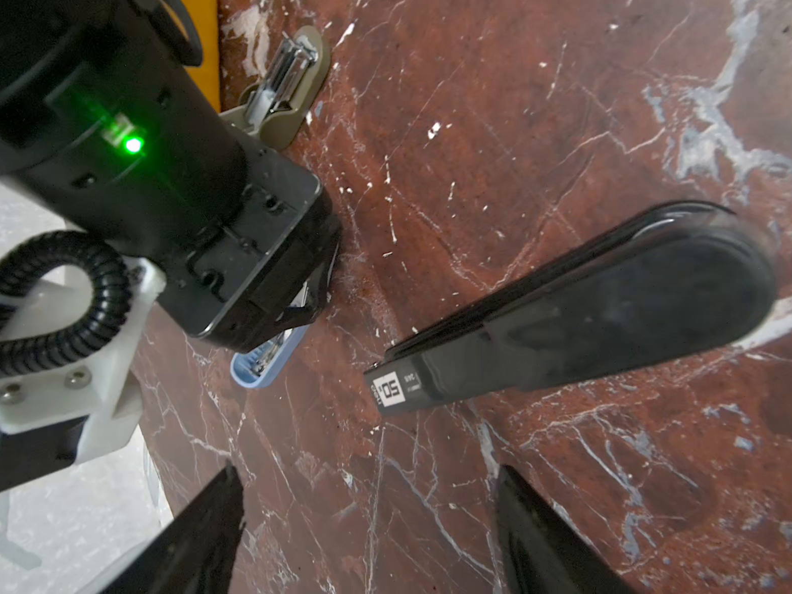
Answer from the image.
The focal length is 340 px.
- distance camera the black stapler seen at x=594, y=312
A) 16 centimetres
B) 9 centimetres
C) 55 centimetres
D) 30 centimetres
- B
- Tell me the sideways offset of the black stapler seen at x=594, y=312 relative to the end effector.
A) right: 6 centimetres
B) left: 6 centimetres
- A
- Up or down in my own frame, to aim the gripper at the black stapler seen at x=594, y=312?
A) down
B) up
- B
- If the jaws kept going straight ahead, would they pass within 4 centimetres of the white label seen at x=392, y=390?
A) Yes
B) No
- A
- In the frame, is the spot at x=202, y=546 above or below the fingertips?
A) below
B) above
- A
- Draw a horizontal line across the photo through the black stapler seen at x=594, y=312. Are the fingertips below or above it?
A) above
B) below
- B
